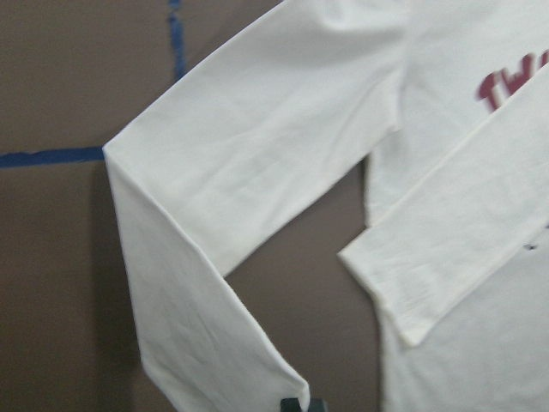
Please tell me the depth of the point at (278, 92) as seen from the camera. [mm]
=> The camera is 318 mm from the point at (278, 92).
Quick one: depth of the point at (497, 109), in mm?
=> Its depth is about 390 mm.
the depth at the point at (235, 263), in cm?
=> Roughly 31.5 cm from the viewpoint.
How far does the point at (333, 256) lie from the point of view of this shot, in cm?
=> I'd say 35.0 cm.
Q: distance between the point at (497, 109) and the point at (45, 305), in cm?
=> Around 43.1 cm, point to point.
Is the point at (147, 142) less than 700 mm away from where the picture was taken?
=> Yes
